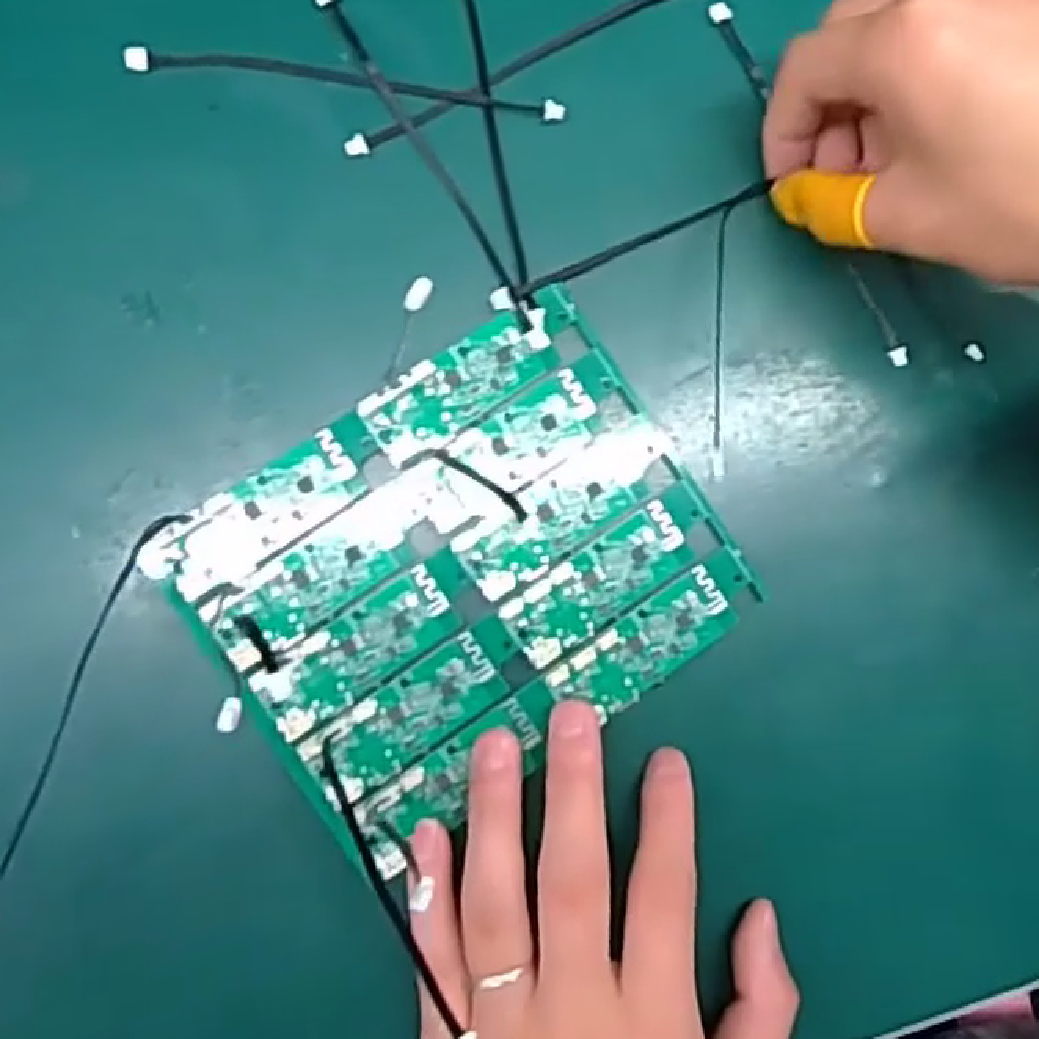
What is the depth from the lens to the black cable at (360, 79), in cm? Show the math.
Opposite edges: (121, 55), (562, 107)
True size across the line of sight ≈ 13.5 cm
Size in pixels = √((562 − 121)² + (107 − 55)²) = 444 px
Focal length ≈ 1120 px
Depth = focal length × true size / size in pixels = 1120 × 13.5 / 444 = 34.1 cm
